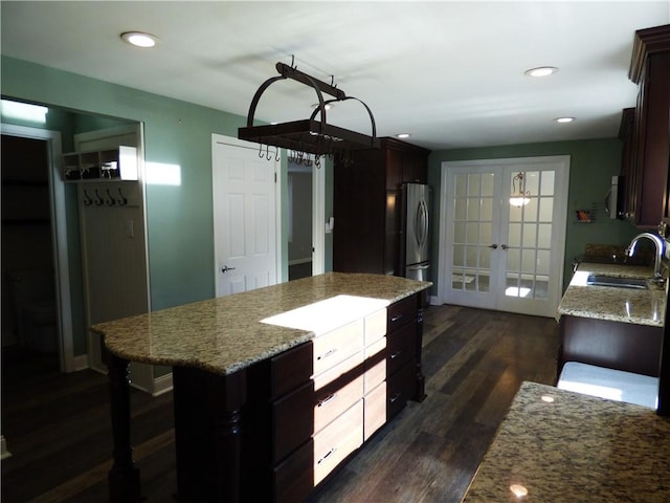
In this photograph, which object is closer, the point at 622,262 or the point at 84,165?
the point at 84,165

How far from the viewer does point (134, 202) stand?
3123 millimetres

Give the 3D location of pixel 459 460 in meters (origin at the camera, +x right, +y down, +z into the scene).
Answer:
(0.71, 1.19, 2.42)

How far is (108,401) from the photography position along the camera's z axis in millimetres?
3131

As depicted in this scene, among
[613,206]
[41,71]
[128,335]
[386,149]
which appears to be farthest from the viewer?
[386,149]

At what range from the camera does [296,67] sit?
2.46 metres

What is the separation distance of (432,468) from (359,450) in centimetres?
41

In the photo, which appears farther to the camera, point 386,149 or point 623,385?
point 386,149

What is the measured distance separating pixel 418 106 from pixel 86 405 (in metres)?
3.38

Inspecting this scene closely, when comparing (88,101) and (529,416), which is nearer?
(529,416)

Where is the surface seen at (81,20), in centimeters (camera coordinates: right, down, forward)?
(-114, -103, 190)

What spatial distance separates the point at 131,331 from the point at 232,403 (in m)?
0.64

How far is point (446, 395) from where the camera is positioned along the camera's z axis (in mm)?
3244

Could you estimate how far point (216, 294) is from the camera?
3.62 meters

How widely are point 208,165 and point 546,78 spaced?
253 centimetres

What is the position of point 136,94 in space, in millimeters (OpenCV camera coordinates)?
(-1378, -1087, 2953)

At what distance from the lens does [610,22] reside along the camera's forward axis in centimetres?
187

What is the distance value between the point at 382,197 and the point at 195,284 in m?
2.57

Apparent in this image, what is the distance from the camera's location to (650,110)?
7.03 ft

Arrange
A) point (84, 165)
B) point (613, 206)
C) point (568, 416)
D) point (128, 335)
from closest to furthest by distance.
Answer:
point (568, 416) → point (128, 335) → point (84, 165) → point (613, 206)

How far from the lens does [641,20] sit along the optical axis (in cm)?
185

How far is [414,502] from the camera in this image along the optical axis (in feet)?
6.82

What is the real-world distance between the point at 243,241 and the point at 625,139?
12.4ft
